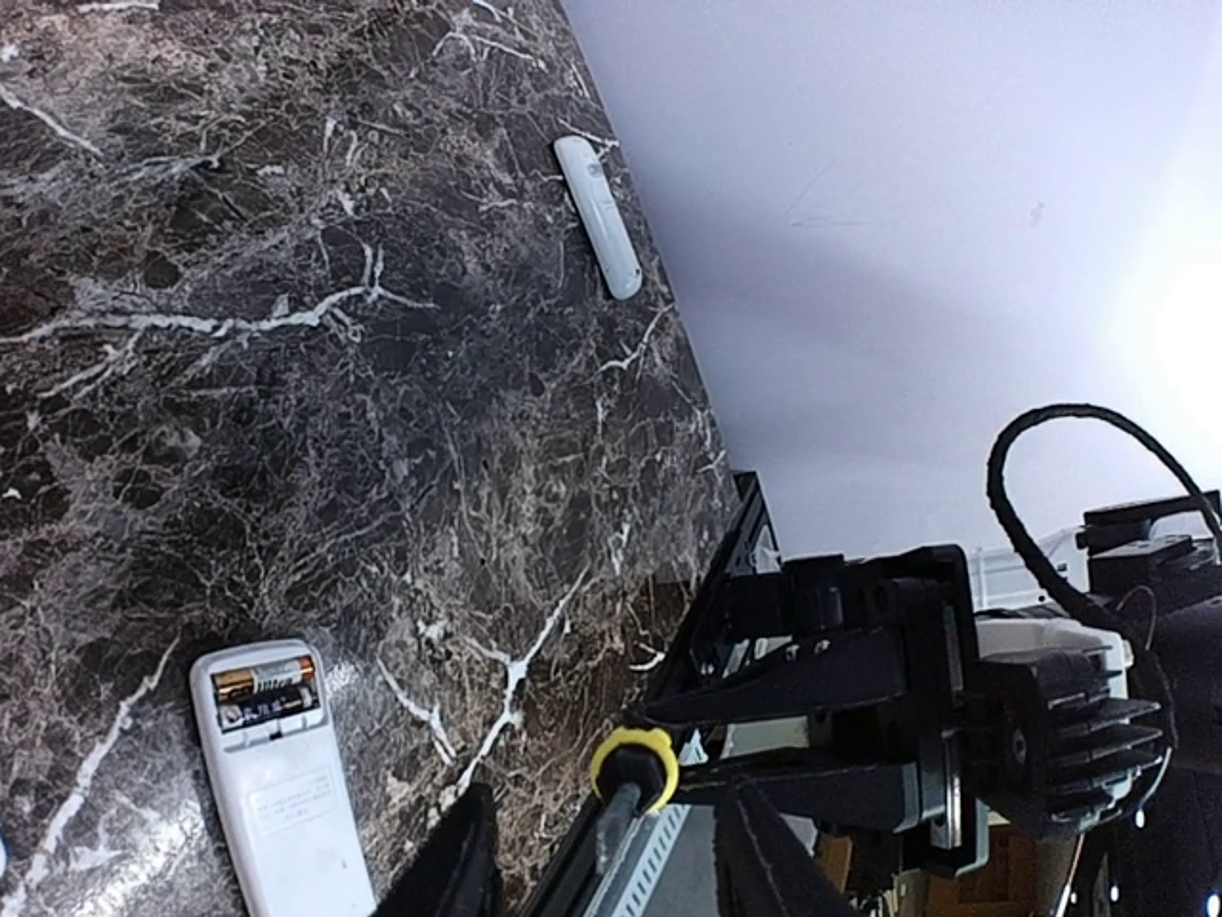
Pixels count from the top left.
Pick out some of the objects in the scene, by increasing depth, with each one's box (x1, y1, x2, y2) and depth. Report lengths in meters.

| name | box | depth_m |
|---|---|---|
| battery | [212, 655, 315, 703] | 0.199 |
| battery | [218, 686, 319, 732] | 0.201 |
| white remote control | [191, 640, 376, 917] | 0.201 |
| white remote control | [554, 136, 642, 300] | 0.494 |

